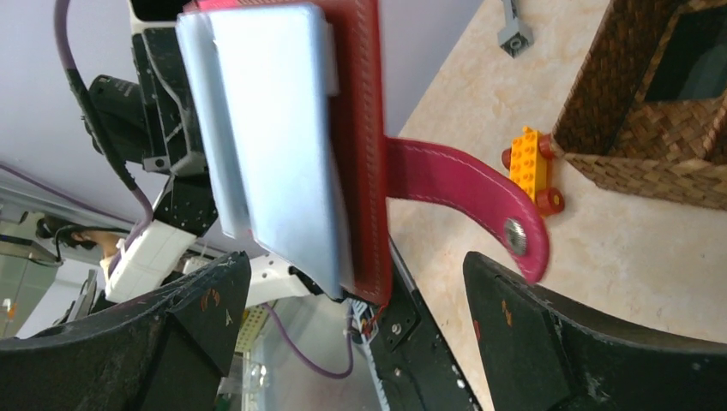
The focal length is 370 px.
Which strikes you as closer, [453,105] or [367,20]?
[367,20]

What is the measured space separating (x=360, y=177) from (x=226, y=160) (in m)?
0.077

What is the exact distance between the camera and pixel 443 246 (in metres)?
0.496

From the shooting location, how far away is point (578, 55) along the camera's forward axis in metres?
0.416

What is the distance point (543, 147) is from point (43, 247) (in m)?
0.793

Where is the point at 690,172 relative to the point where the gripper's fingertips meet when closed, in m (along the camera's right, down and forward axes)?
(0.200, -0.042, 0.070)

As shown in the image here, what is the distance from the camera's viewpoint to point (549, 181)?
1.260 feet

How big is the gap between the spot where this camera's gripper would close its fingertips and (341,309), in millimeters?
529

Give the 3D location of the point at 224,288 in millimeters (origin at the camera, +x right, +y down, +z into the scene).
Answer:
(-46, 26, 121)

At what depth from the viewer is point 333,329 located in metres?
0.655

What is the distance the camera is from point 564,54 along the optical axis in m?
0.434

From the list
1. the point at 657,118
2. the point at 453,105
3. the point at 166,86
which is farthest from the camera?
the point at 453,105

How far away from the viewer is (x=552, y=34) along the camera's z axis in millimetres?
462

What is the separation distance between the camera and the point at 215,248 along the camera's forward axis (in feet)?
2.554

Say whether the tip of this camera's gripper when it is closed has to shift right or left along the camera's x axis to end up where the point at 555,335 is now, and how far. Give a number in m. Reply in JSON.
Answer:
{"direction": "right", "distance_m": 0.046}

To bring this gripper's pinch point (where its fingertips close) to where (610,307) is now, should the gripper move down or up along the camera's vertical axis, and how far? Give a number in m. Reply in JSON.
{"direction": "down", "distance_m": 0.061}

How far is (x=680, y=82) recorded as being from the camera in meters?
0.311

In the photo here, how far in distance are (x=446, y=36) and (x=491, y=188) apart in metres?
0.688

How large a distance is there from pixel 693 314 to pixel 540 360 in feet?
0.830

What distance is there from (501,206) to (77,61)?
0.730 m

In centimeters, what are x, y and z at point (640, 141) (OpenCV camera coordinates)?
(24.4, -5.8, 32.2)

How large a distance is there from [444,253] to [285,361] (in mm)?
479

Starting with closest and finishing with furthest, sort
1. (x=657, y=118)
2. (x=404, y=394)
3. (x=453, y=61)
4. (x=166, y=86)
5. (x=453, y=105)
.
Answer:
1. (x=166, y=86)
2. (x=657, y=118)
3. (x=404, y=394)
4. (x=453, y=105)
5. (x=453, y=61)

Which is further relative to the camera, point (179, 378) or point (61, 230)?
point (61, 230)

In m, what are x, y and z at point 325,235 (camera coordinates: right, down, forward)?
(-0.012, 0.009, 0.120)

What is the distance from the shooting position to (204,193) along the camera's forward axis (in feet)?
1.195

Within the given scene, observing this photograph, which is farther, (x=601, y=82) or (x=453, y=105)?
(x=453, y=105)
